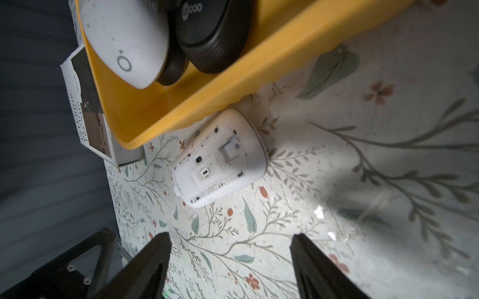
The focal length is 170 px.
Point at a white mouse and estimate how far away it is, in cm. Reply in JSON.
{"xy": [125, 30], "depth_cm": 11.2}
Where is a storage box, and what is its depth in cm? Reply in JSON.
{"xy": [97, 138], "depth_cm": 30.6}
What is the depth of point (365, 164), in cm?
9.2
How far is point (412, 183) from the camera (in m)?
0.081
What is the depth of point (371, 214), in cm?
9.4
